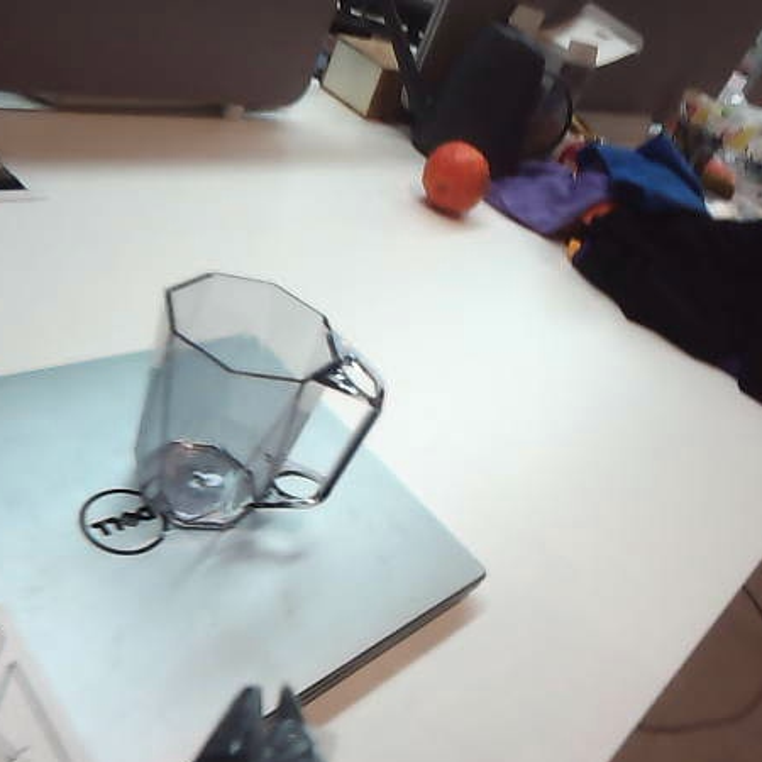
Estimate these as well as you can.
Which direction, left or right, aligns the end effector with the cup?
Left
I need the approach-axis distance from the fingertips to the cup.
27.6 cm
